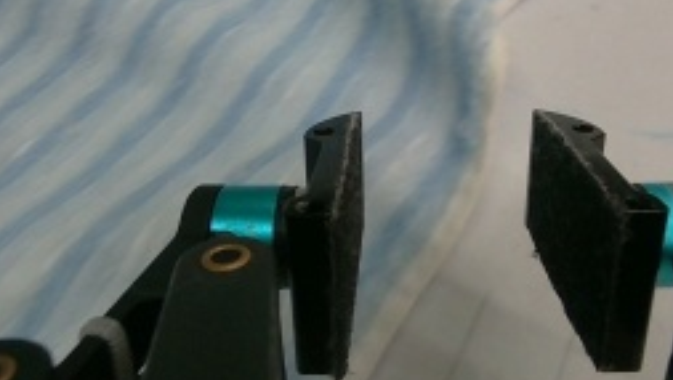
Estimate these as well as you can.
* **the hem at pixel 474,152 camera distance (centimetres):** 14.7
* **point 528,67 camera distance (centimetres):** 16.0
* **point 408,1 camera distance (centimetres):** 17.7
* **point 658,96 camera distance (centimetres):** 15.1
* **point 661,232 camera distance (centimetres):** 6.8
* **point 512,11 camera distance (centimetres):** 17.2
